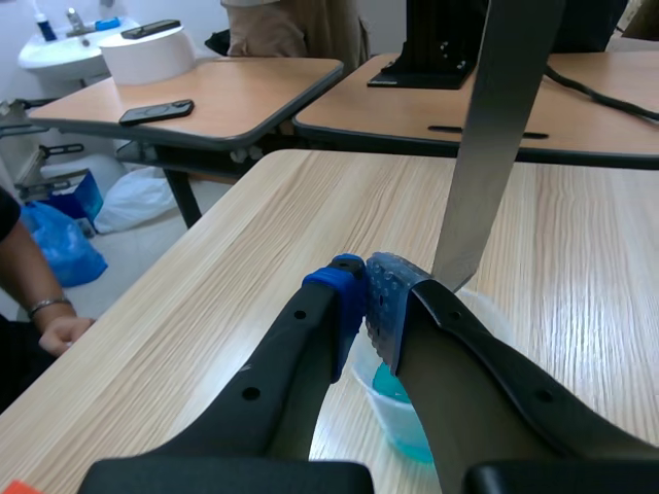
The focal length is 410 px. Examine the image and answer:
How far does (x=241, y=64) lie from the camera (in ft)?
4.157

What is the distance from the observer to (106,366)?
14.42 inches

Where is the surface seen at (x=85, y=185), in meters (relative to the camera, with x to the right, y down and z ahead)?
(-1.316, -0.370, 2.137)

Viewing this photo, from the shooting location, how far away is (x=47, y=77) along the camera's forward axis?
7.735ft

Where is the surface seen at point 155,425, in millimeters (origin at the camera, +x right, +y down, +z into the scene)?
(-139, 134, 316)

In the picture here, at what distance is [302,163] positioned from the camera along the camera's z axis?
622 millimetres

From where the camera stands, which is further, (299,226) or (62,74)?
(62,74)

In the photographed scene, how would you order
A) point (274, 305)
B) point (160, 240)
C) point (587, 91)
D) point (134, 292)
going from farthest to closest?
point (160, 240)
point (587, 91)
point (134, 292)
point (274, 305)

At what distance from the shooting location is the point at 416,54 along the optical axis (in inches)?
35.29

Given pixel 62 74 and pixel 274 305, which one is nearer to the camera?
pixel 274 305

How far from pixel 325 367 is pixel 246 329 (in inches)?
11.64

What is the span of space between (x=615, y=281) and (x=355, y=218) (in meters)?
0.272

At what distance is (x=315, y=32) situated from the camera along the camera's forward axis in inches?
51.63

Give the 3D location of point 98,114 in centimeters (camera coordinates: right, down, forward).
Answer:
(-62.3, -37.3, 106.4)

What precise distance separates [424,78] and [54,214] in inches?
68.11

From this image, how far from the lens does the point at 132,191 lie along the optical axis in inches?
82.95

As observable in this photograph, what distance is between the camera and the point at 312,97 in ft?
3.282

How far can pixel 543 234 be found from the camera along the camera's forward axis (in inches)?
16.89

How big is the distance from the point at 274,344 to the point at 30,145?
3024 millimetres

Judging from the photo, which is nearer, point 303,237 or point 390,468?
point 390,468

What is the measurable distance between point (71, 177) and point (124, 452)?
2307mm

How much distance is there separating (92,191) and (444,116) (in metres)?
2.091

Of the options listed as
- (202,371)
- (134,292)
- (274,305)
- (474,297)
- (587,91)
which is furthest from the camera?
(587,91)
